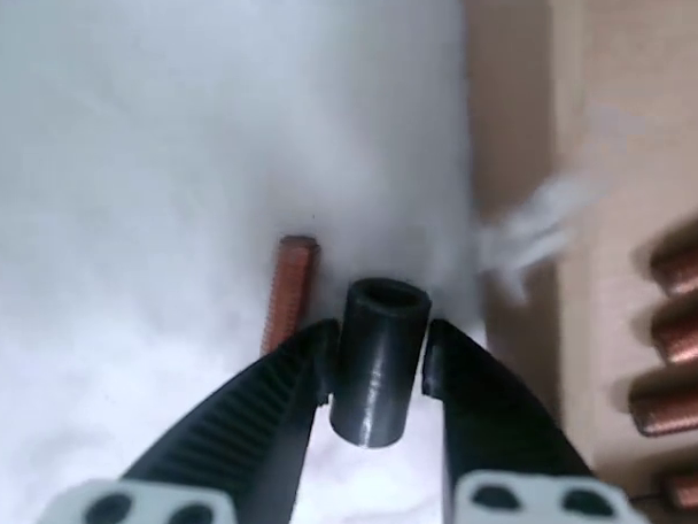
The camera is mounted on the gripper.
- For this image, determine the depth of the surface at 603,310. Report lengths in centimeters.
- 12.2 centimeters
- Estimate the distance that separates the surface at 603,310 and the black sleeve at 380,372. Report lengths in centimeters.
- 5.6 centimeters
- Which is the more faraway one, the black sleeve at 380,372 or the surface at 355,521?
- the surface at 355,521
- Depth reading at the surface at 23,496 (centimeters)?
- 13.6 centimeters
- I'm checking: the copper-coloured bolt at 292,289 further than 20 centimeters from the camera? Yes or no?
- no
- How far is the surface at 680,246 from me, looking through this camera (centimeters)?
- 11.7 centimeters
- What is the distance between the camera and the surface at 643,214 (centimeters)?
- 11.4 centimeters
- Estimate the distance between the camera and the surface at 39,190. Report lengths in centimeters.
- 10.8 centimeters
